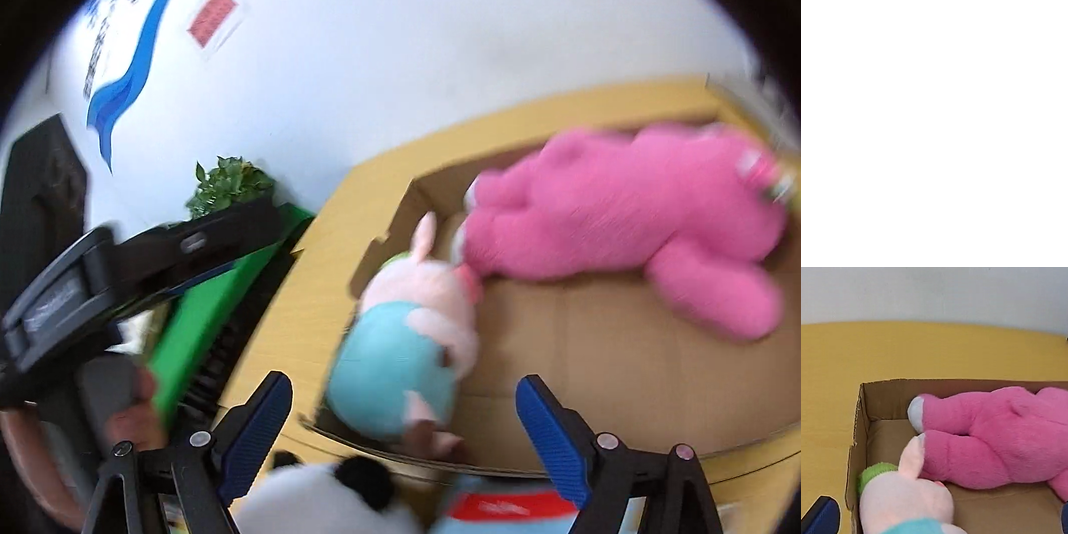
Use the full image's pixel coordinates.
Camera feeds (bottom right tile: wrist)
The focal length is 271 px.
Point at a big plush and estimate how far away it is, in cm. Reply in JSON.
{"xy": [1020, 442], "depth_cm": 33.9}
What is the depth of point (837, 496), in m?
0.35
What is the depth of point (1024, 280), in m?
0.75
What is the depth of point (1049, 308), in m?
0.83
